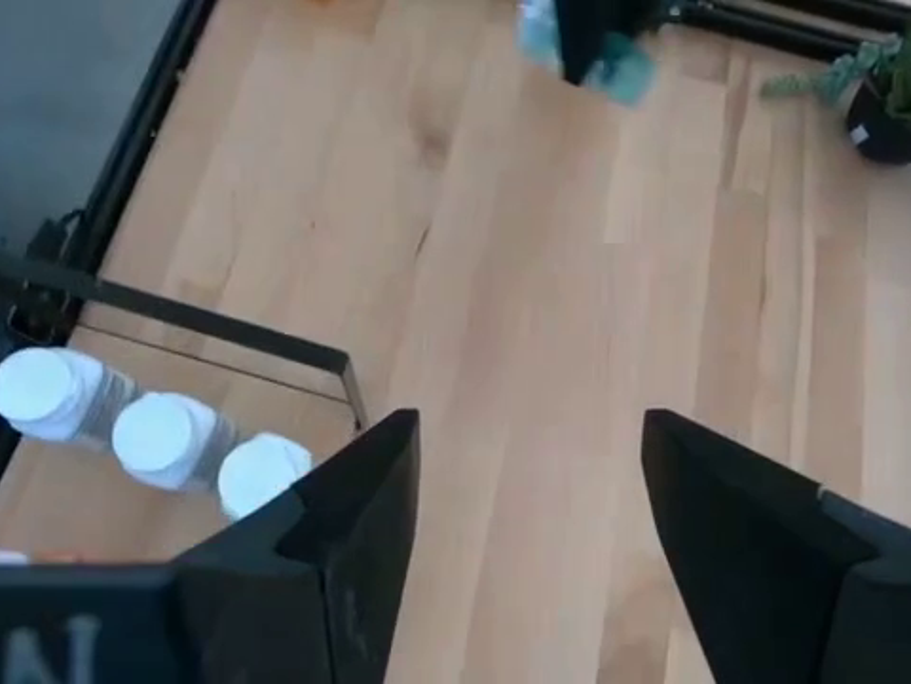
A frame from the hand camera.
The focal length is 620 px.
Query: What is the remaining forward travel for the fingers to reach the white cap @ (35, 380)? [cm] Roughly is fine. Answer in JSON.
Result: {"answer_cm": 19}
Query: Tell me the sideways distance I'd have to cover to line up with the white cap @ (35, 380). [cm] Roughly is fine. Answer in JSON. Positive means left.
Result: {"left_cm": 23}
